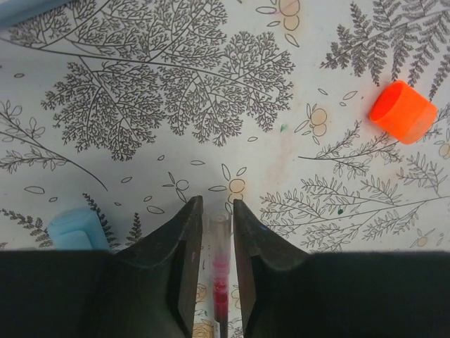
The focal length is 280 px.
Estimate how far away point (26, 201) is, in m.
0.136
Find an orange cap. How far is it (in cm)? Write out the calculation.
Location: (401, 112)
Edge pixels: (380, 95), (426, 131)
Size in pixels = √((426 − 380)² + (131 − 95)²) = 58 px
Actual size ≈ 3.4 cm
Distance from the camera = focal length × actual size / size in pixels = 280 × 3.4 / 58 = 16.4 cm
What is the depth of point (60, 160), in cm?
13.3
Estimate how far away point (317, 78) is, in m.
0.149
